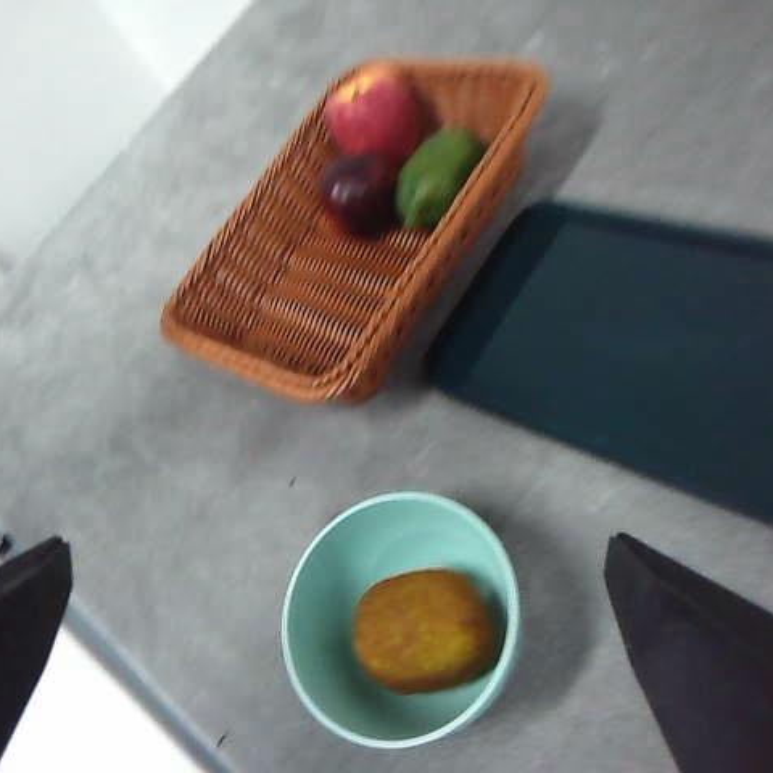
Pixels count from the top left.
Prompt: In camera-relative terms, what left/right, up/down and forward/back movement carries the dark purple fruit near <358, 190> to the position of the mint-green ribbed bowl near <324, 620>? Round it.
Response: left by 1 inch / down by 10 inches / back by 5 inches

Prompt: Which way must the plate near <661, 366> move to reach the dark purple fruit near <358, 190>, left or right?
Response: left

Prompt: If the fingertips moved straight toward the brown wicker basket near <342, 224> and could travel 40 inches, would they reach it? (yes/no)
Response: yes

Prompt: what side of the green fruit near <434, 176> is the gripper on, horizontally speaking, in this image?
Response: left

